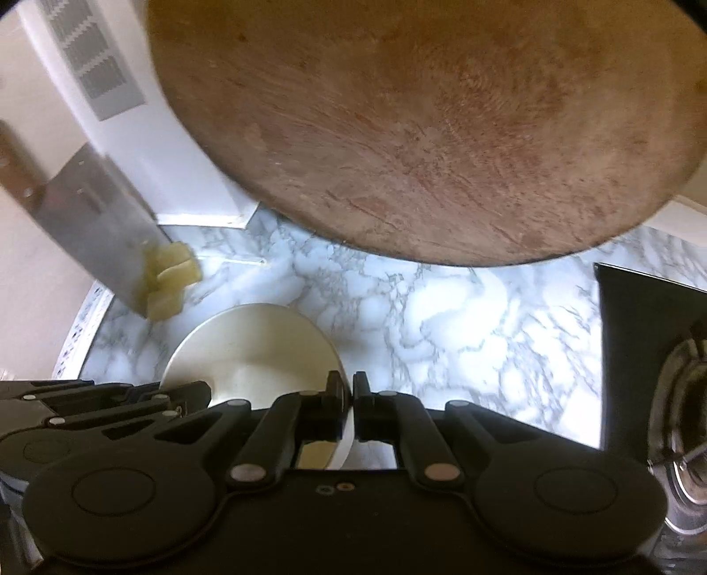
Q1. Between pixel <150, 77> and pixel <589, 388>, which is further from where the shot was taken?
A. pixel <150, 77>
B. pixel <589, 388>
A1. B

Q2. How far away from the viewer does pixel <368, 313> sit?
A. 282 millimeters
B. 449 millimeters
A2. A

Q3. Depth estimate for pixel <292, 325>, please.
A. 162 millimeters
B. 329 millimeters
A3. A

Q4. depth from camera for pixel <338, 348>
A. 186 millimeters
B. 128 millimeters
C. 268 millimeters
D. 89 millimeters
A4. C

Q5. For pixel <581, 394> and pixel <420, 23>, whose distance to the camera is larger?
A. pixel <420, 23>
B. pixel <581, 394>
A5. B

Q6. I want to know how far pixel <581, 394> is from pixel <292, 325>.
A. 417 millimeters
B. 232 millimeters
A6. B

